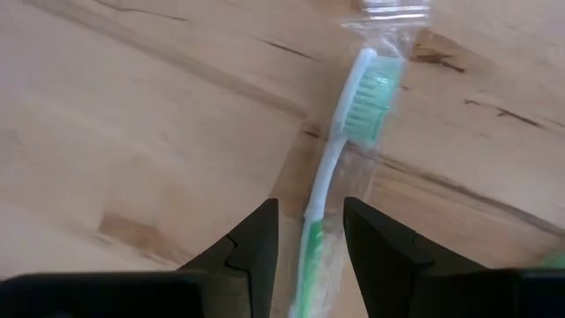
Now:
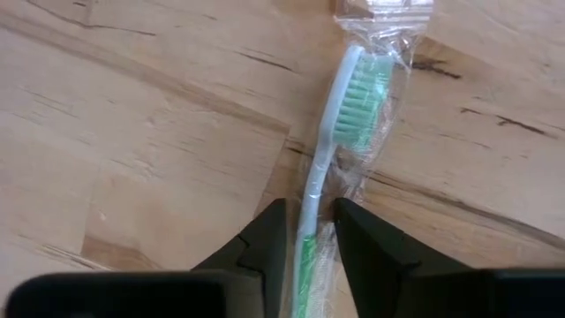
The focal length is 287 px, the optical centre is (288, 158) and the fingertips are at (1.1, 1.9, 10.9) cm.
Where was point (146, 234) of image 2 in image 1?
[163, 214]
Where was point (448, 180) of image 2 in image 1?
[451, 166]
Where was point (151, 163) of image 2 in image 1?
[172, 144]
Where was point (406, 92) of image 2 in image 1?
[415, 83]
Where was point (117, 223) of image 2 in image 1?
[136, 203]
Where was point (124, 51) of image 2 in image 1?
[156, 35]
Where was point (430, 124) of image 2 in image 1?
[436, 113]
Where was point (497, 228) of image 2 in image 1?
[494, 213]
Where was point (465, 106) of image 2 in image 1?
[469, 98]
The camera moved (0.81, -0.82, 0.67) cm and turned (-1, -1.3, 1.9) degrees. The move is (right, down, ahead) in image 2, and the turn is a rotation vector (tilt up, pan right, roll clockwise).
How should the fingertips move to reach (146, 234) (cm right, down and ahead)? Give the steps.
Same point in image 1: (163, 214)
Lens distortion: small
Without the rotation = (163, 214) rotated by (1, 1.3, -1.9) degrees = (173, 212)
Disparity in x = 173 - 146 = 27 px
Pixels from centre = 173 - 288 = -115 px
Depth = (focal length * move right - pixels from centre * move ahead) / disparity = (287 * 0.81 - (-115) * 0.67) / 27 = (232.47 - (-77.05)) / 27 = 309.52 / 27 = 11.5 cm
Right of the camera = (x - centre x) * depth / focal length = (146 - 288) * 11.5 / 287 = -5.7 cm
Down from the camera = (y - centre y) * depth / focal length = (234 - 158) * 11.5 / 287 = 3.0 cm
From the fingertips = (right, down, depth) - fingertips = (-5.7, 3.0, 11.5) - (1.1, 1.9, 10.9) = (-6.8, 1.1, 0.6) cm
Between the fingers? no
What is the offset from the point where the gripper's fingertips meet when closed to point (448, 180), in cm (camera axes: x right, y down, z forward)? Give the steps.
Same point in image 1: (451, 166)
Lens distortion: small
Without the rotation = (451, 166) rotated by (1, 1.3, -1.9) degrees = (460, 155)
Disparity in y = 155 - 180 = -25 px
Pixels from centre = 155 - 158 = -3 px
Depth = (focal length * move down - pixels from centre * move ahead) / disparity = (287 * (-0.82) - (-3) * 0.67) / (-25) = (-235.34 - (-2.01)) / (-25) = -233.33 / (-25) = 9.3 cm
Right of the camera = (x - centre x) * depth / focal length = (448 - 288) * 9.3 / 287 = 5.2 cm
Down from the camera = (y - centre y) * depth / focal length = (180 - 158) * 9.3 / 287 = 0.7 cm
From the fingertips = (right, down, depth) - fingertips = (5.2, 0.7, 9.3) - (1.1, 1.9, 10.9) = (4.1, -1.2, -1.6) cm
Between the fingers? maybe
